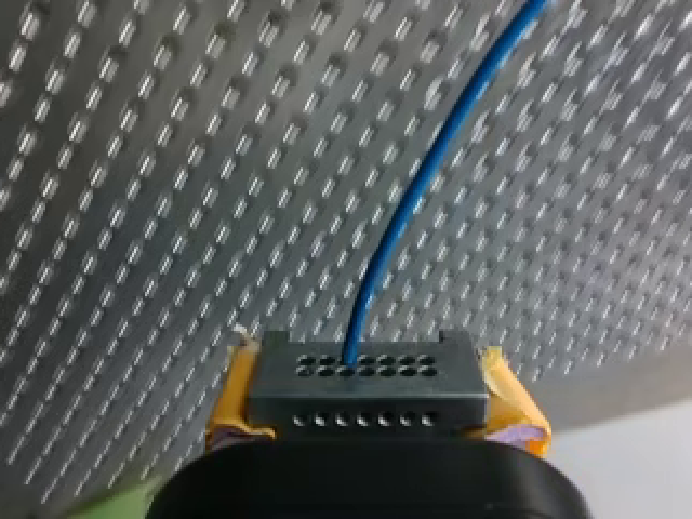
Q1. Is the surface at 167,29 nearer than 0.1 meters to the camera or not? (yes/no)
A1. No

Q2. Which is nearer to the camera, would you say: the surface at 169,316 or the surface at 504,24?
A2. surface at 504,24

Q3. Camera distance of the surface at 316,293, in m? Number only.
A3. 0.329

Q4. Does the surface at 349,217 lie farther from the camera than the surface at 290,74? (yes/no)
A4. Yes

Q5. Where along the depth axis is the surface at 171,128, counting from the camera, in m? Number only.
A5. 0.266

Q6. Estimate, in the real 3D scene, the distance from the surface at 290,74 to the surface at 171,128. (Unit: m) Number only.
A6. 0.053

